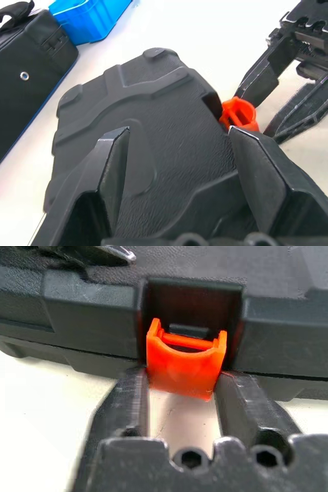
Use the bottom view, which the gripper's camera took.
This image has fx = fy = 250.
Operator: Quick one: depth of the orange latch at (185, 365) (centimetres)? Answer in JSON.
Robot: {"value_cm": 9.3}
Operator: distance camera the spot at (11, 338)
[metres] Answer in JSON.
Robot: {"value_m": 0.120}
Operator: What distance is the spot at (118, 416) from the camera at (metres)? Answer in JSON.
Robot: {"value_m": 0.067}
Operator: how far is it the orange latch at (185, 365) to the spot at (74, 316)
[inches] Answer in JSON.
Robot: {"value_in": 1.8}
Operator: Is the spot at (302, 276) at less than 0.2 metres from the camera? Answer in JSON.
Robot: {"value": true}
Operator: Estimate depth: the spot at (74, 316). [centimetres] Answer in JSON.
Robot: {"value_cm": 9.5}
